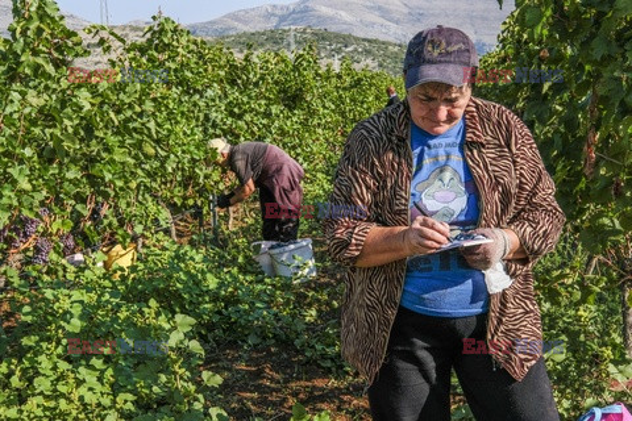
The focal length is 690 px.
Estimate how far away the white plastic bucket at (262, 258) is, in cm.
592.2
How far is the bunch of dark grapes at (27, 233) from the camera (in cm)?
469.9
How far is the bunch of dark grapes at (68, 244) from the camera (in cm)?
530.5
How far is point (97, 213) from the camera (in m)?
5.668
